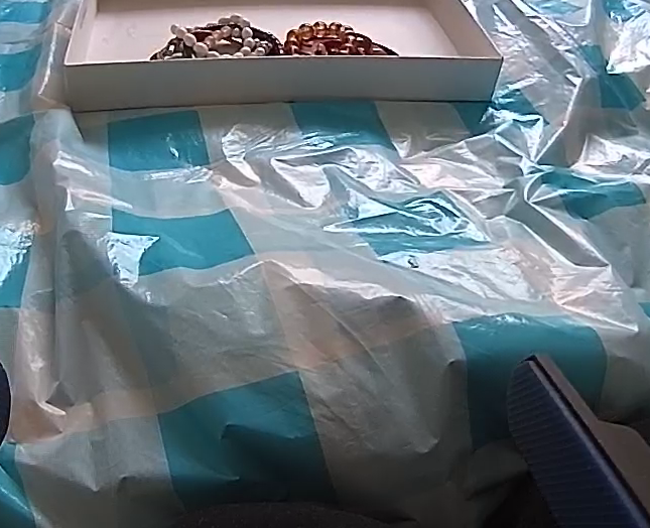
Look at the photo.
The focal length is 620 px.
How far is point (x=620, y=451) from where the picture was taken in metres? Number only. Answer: 0.085
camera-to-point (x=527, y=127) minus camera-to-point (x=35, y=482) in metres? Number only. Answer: 0.194
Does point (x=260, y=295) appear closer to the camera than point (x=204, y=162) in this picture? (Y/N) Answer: Y
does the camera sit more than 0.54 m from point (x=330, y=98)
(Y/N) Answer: N
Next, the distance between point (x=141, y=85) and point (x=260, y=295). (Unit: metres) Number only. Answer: 0.201
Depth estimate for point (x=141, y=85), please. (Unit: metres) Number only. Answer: 0.360
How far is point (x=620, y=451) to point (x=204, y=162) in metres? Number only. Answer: 0.289
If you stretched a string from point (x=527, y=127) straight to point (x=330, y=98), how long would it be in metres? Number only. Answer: 0.133
